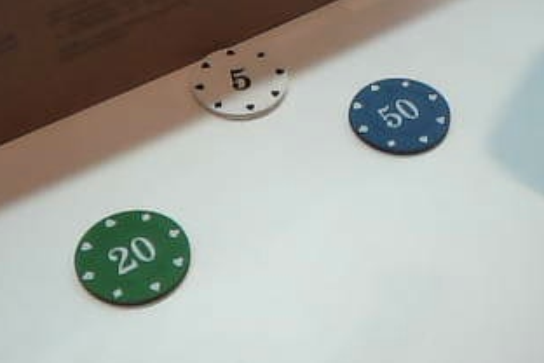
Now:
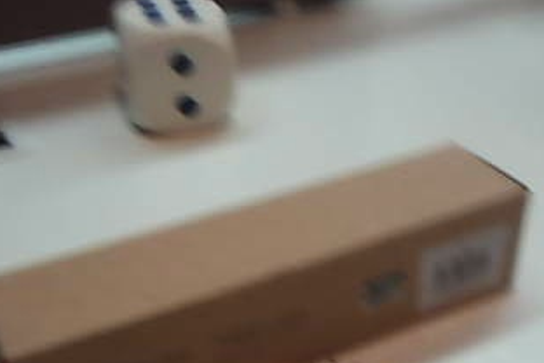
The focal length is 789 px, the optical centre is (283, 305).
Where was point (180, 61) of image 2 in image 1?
out of view
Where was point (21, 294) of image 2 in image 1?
out of view
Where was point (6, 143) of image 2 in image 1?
out of view
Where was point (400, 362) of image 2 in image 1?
[316, 46]
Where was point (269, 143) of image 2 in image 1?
out of view
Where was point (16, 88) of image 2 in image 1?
out of view
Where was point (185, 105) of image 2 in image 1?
out of view
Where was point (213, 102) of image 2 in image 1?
out of view
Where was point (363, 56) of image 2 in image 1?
out of view
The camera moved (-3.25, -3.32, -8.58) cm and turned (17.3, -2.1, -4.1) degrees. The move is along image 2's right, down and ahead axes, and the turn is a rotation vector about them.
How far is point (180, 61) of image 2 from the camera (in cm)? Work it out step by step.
Same point in image 1: out of view, so can't triangulate
Depth by eye: about 57.9 cm
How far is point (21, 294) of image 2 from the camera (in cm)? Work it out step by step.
Same point in image 1: out of view, so can't triangulate
Depth by eye: about 35.7 cm
